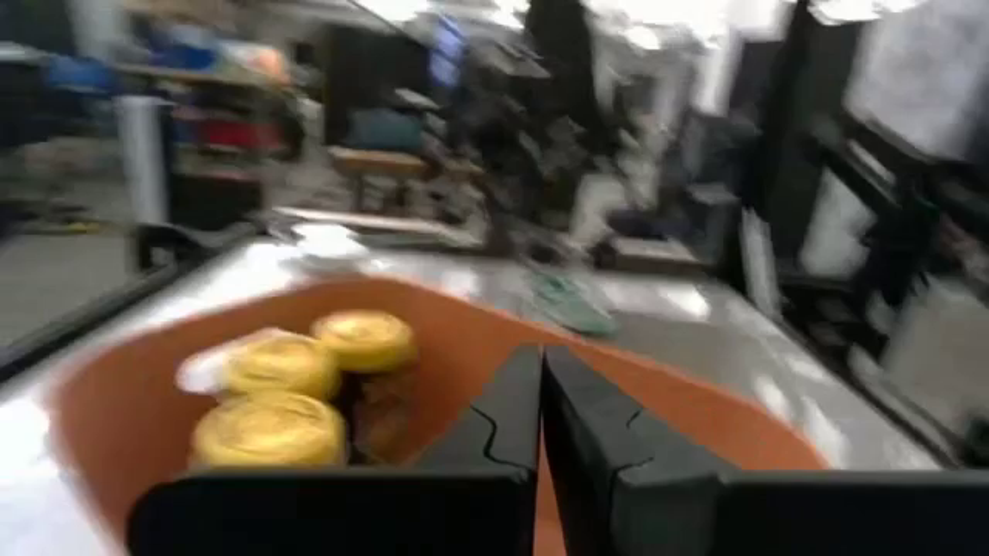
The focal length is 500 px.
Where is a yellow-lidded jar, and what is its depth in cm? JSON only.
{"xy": [286, 363], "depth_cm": 24.0}
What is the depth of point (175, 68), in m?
3.839
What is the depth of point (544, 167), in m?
0.551
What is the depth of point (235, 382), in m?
0.222
